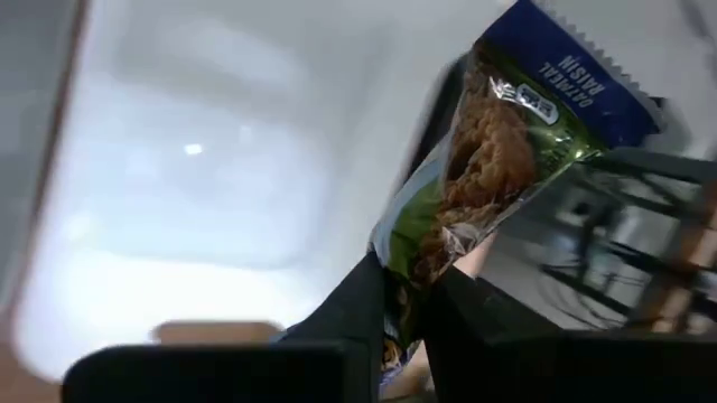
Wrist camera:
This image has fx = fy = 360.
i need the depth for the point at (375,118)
24.2 centimeters
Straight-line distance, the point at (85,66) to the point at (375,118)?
15.5 centimeters
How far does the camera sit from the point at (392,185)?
27.1 centimeters
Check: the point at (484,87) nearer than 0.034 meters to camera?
no
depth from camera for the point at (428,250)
8.1 centimeters
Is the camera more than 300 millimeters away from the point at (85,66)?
no
